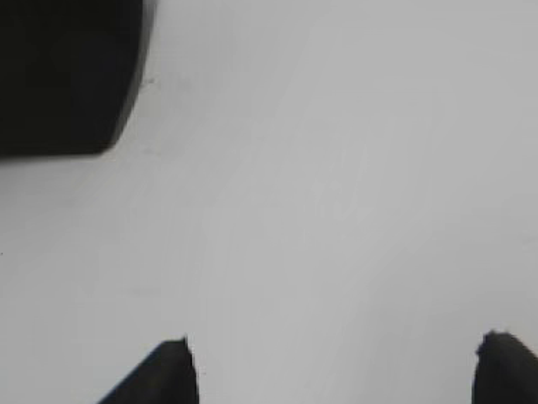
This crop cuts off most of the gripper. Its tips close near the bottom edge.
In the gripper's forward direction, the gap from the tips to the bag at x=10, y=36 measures 28 centimeters.
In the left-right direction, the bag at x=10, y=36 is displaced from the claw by 16 centimeters to the left.
